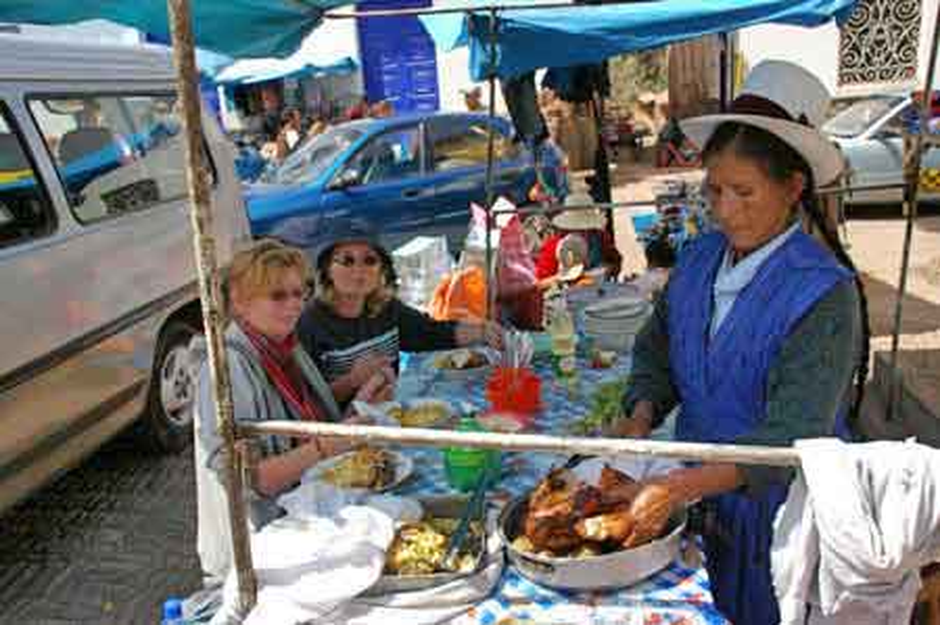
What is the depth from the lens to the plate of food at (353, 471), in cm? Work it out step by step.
Opposite edges: (316, 465), (411, 474)
Real size across the line of sight ≈ 25.9 cm
Size in pixels = sqrt((411 - 316)^2 + (474 - 465)^2) = 95 px
Focal length ≈ 800 px
Depth = focal length * real size / size in pixels = 800 * 25.9 / 95 = 218.1 cm
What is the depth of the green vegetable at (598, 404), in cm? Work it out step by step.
Opposite edges: (620, 378), (587, 435)
Real size across the line of sight ≈ 22.0 cm
Size in pixels = sqrt((620 - 587)^2 + (435 - 378)^2) = 66 px
Depth = focal length * real size / size in pixels = 800 * 22.0 / 66 = 266.7 cm
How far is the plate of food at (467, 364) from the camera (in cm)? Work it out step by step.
Opposite edges: (431, 364), (496, 360)
Real size across the line of sight ≈ 26.7 cm
Size in pixels = sqrt((496 - 431)^2 + (364 - 360)^2) = 65 px
Depth = focal length * real size / size in pixels = 800 * 26.7 / 65 = 328.6 cm
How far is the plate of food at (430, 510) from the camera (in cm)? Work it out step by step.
Opposite edges: (368, 594), (471, 499)
Real size across the line of sight ≈ 30.8 cm
Size in pixels = sqrt((471 - 368)^2 + (594 - 499)^2) = 140 px
Depth = focal length * real size / size in pixels = 800 * 30.8 / 140 = 176.0 cm
